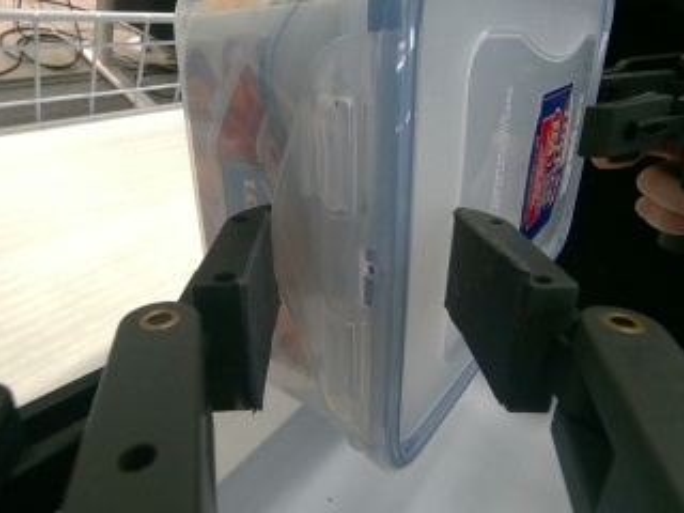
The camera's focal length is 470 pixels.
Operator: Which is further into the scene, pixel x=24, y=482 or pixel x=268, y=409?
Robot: Farther: pixel x=268, y=409
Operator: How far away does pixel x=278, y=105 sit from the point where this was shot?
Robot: Depth: 11.9 cm.
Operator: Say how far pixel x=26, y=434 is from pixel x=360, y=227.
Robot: 7.4 cm
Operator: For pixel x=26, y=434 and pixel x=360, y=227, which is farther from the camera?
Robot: Pixel x=360, y=227 lies farther out.
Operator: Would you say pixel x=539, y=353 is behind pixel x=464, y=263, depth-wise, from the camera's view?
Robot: no
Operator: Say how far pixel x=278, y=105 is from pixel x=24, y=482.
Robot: I get 9.4 cm.
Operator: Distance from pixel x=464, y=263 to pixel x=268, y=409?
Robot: About 29.5 cm, straight-line.
